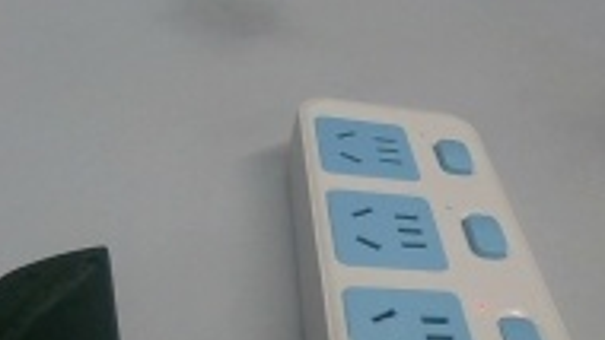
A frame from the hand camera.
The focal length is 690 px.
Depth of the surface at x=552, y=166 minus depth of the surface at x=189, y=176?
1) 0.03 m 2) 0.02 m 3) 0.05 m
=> 3
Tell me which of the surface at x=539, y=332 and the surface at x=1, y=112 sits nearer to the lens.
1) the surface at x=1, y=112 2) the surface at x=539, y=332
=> 2
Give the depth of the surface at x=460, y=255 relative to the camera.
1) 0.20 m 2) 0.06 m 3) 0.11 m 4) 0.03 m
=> 1
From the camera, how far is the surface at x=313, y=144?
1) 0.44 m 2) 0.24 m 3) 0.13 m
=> 2
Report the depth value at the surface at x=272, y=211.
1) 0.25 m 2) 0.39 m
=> 1
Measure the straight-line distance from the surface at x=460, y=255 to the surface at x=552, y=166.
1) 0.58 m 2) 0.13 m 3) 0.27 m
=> 2
